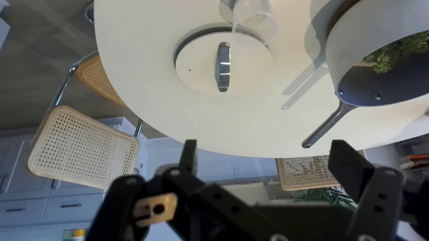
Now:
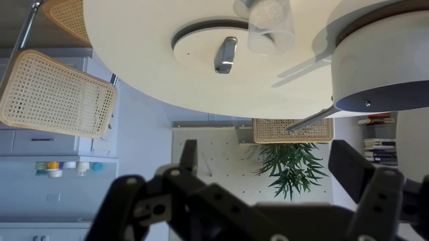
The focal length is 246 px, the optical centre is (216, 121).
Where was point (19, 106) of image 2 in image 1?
[48, 156]
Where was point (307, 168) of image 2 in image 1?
hidden
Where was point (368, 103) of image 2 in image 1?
[378, 97]
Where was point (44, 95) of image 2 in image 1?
[71, 147]
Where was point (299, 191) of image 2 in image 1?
out of view
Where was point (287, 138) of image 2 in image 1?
[318, 182]
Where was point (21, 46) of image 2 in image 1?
[56, 103]
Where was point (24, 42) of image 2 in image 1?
[59, 100]
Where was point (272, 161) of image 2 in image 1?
hidden
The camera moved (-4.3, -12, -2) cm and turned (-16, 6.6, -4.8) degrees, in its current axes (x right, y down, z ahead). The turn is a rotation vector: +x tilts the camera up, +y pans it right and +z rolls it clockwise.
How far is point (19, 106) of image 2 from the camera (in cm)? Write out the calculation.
Same point in image 1: (48, 156)
Lens distortion: small
Without the rotation = (48, 156) rotated by (16, -6.6, 4.8) degrees = (1, 70)
Shift in y = 70 − 106 = -36 px
Pixels from centre = 70 − 121 = -51 px
Depth = (focal length × move down − pixels from centre × move ahead) ÷ shift = (246 × (-12) − (-51) × (-2)) ÷ (-36) = (-2952 − 102) ÷ (-36) = -3054 ÷ (-36) = 84.8 cm
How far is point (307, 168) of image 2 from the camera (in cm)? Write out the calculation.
Same point in image 1: hidden, so can't triangulate
Estimated depth ≈ 206.7 cm
